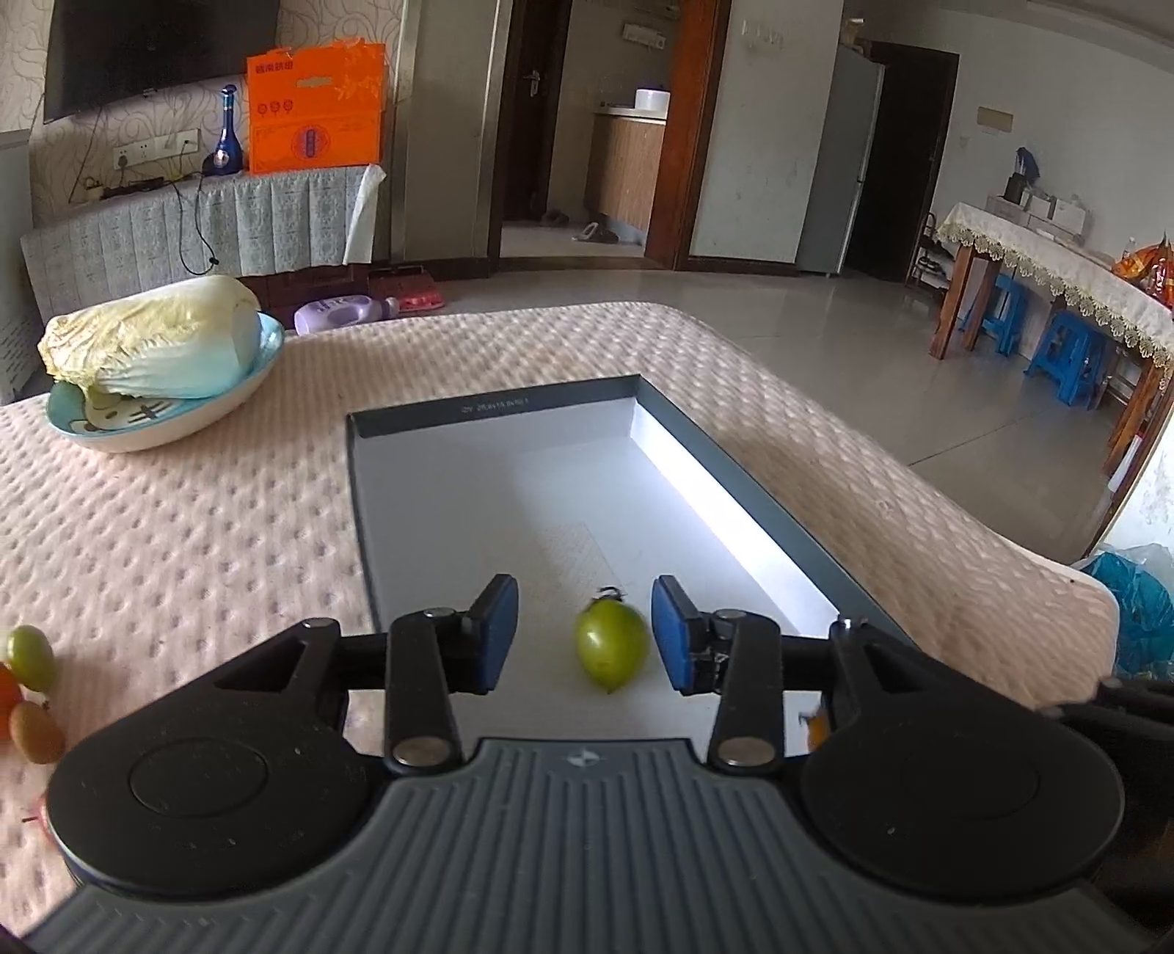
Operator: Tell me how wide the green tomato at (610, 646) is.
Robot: 0.028 metres
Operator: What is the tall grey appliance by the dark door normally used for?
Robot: Keeping food cold
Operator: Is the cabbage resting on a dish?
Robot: Yes, it is.
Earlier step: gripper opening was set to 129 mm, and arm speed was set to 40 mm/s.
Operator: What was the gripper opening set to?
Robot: 129 mm
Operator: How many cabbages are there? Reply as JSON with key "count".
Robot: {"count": 1}
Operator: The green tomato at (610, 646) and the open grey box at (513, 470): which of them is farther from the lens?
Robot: the open grey box
